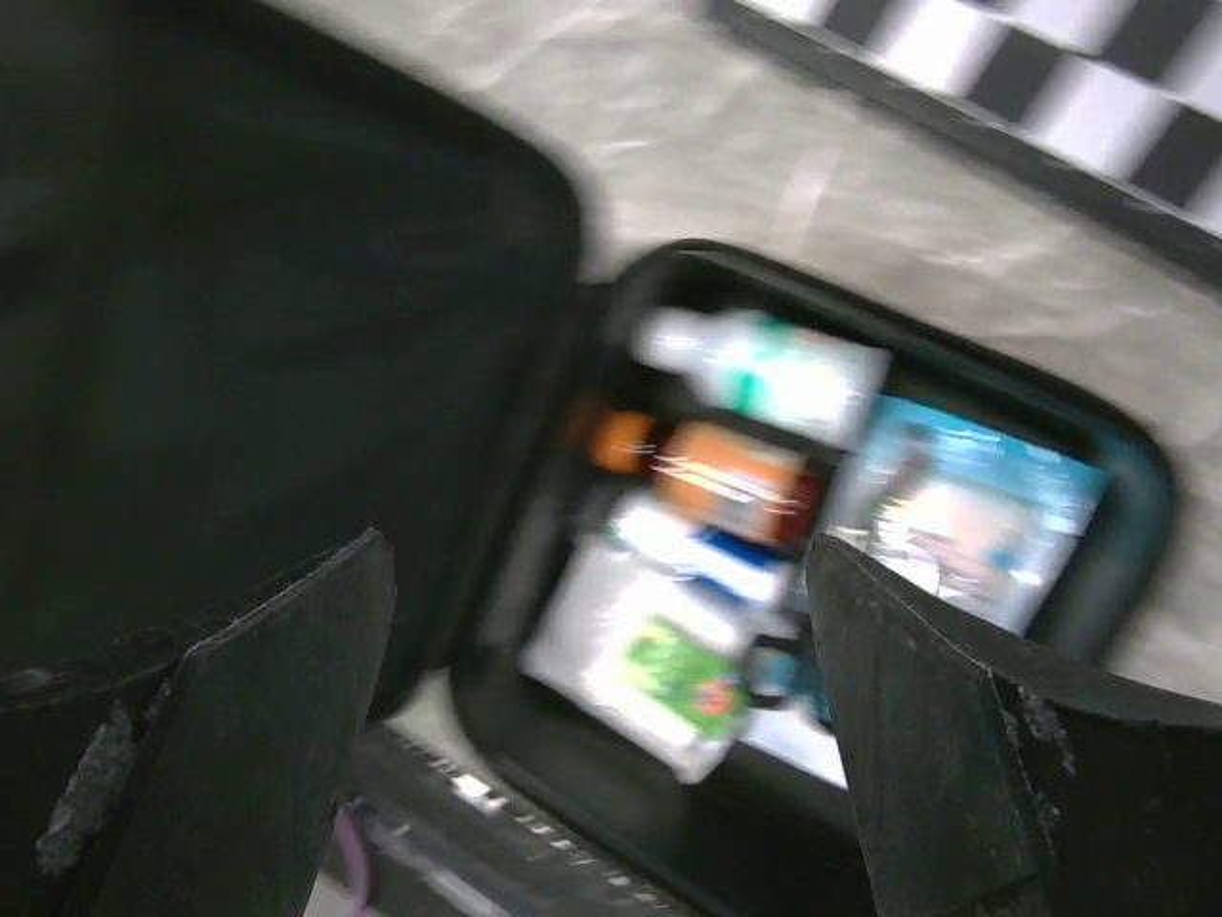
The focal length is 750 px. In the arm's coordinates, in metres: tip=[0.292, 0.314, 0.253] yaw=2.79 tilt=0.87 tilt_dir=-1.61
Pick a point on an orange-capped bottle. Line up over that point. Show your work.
Orange-capped bottle: pixel (749, 488)
Where the gripper would land: (770, 471)
Error right in the picture: about -0.010 m
Error up in the picture: about -0.008 m
Picture right, in the arm's axes = (cos(yaw), sin(yaw)) = (cos(2.79), sin(2.79)) = (-0.939, 0.344)
Picture up, in the arm's axes = (-sin(yaw), cos(yaw)) = (-0.344, -0.939)
Move = error right * picture right + error up * picture up = -0.010 * (-0.939, 0.344) + (-0.008) * (-0.344, -0.939) = (0.012, 0.004) m
Goal = tip + move = (0.292, 0.314) + (0.012, 0.004) = (0.304, 0.318) m
Length of the move = sqrt(0.012^2 + 0.004^2) = 0.013 m
Lined up before the move (within 0.02 m)? 0.013 < 0.02, so yes
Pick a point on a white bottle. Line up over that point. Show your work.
White bottle: pixel (799, 381)
Where the gripper would land: (770, 471)
Error right in the picture: about 0.011 m
Error up in the picture: about 0.039 m
Picture right, in the arm's axes = (cos(yaw), sin(yaw)) = (cos(2.79), sin(2.79)) = (-0.939, 0.344)
Picture up, in the arm's axes = (-sin(yaw), cos(yaw)) = (-0.344, -0.939)
Move = error right * picture right + error up * picture up = 0.011 * (-0.939, 0.344) + 0.039 * (-0.344, -0.939) = (-0.024, -0.033) m
Goal = tip + move = (0.292, 0.314) + (-0.024, -0.033) = (0.268, 0.281) m
Length of the move = sqrt((-0.024)^2 + (-0.033)^2) = 0.041 m
Lined up before the move (within 0.02 m)? 0.041 >= 0.02, so no
